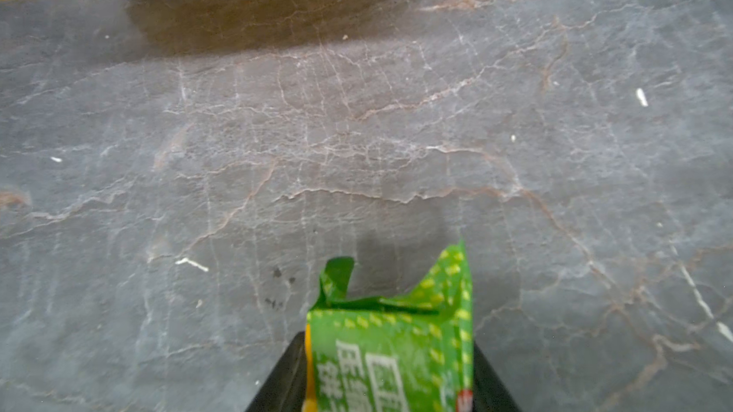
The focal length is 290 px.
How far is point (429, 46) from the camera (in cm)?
14.9
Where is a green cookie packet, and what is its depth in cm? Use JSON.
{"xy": [388, 349], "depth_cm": 6.4}
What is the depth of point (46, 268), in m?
0.12
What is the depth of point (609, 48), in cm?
14.2
